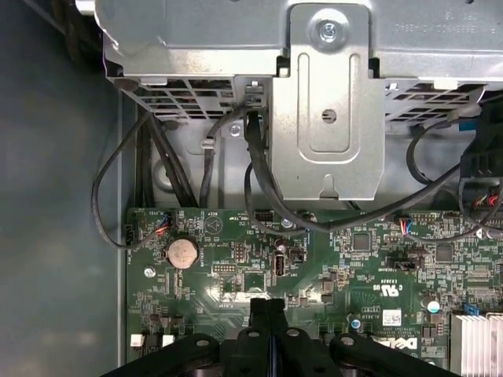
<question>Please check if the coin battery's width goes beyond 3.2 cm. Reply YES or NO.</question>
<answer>NO</answer>
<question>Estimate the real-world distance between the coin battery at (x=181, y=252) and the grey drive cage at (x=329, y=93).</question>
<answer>13.8 cm</answer>
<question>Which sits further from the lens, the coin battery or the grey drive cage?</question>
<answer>the coin battery</answer>
